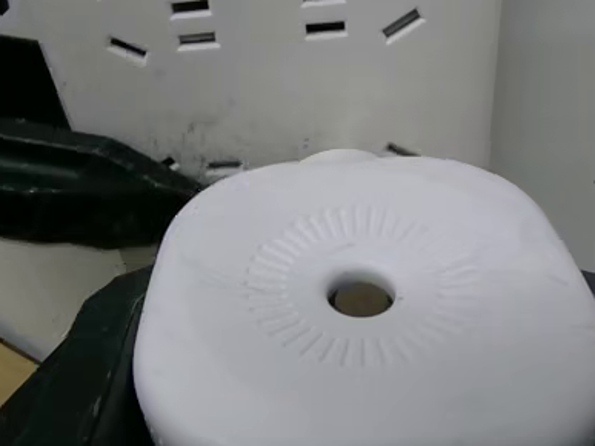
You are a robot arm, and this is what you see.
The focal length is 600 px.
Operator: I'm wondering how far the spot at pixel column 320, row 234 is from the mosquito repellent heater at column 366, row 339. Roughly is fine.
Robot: 0.02 metres
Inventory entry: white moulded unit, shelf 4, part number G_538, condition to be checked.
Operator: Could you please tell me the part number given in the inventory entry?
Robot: The part number in the entry is G_538.
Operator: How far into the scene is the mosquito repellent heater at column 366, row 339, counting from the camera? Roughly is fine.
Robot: 0.07 metres
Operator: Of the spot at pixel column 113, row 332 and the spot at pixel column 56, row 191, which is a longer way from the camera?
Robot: The spot at pixel column 56, row 191
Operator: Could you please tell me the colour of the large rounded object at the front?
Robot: The large rounded object at the front is white.
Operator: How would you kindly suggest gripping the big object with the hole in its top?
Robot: Gently, by its opposite sides.
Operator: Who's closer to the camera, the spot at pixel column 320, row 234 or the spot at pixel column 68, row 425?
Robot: The spot at pixel column 68, row 425
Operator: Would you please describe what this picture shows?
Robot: A white, rounded object with a central hole and a ring of radial ridges sits close to the camera, with dark gripper parts on the left and a pale slotted panel behind it.
